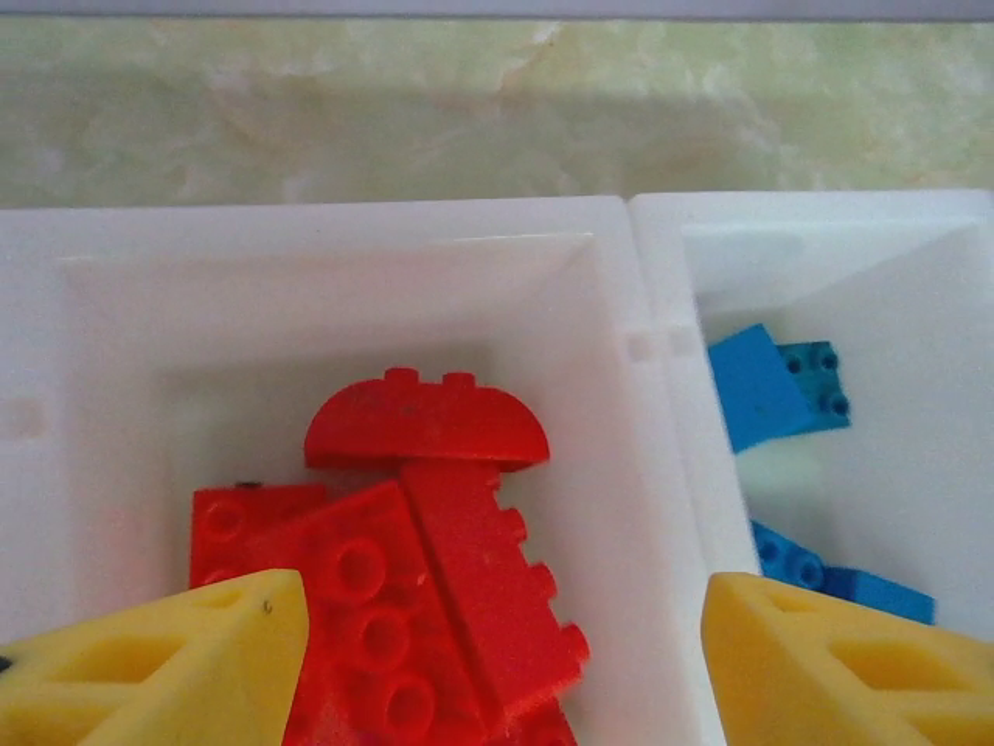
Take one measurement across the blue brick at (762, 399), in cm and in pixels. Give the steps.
True span ≈ 3.2 cm
Edges: (741, 333), (774, 437)
Span in pixels = √((774 - 741)² + (437 - 333)²) = 109 px
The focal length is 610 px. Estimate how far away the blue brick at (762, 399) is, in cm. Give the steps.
Distance = focal length · true span / span in pixels = 610 · 3.2 / 109 = 17.9 cm
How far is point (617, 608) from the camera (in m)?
0.140
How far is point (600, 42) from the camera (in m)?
0.248
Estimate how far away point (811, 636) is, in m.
0.069
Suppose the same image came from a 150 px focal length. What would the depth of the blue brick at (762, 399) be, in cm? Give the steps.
Distance = focal length · true span / span in pixels = 150 · 3.2 / 109 = 4.4 cm
